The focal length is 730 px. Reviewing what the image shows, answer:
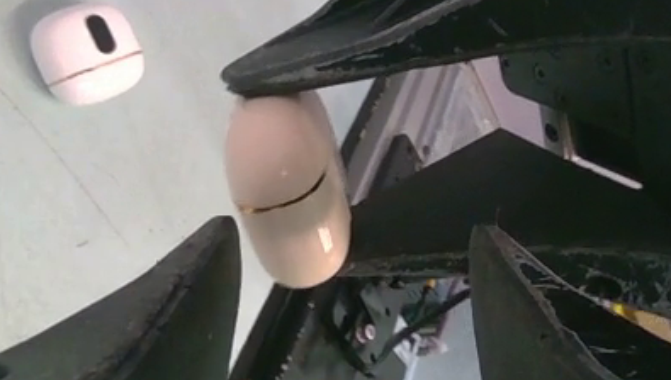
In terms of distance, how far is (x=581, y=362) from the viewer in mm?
79

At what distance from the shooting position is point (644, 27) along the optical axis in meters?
0.129

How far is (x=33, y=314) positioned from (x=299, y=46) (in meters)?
0.206

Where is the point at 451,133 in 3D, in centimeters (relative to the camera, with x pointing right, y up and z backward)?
(11.3, 5.6, -70.7)

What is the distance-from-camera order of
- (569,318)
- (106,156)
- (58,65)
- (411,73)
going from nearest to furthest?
(569,318)
(58,65)
(106,156)
(411,73)

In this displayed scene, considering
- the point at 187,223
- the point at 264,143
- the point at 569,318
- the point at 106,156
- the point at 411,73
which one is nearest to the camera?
the point at 569,318

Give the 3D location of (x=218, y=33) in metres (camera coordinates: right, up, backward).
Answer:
(-0.072, 0.097, -0.446)

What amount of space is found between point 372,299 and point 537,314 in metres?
0.420

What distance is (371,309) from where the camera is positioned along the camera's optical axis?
504 millimetres

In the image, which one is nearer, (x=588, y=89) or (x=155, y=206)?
(x=588, y=89)

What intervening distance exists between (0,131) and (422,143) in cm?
40.2

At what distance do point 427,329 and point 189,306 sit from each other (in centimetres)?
49.1

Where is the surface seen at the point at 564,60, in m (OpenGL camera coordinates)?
(0.059, 0.033, -0.184)

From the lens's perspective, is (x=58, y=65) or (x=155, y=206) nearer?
(x=58, y=65)

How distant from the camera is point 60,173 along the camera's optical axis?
0.335m

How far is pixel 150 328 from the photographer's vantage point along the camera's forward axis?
0.097 meters

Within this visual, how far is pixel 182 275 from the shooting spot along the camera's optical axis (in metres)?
0.114

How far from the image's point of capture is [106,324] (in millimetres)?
94

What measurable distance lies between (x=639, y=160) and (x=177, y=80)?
0.289 metres

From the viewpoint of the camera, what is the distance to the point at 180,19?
0.419 metres

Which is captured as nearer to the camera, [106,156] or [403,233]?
[403,233]

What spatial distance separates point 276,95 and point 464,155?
7.0 cm

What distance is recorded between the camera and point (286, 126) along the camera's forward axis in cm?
15.8
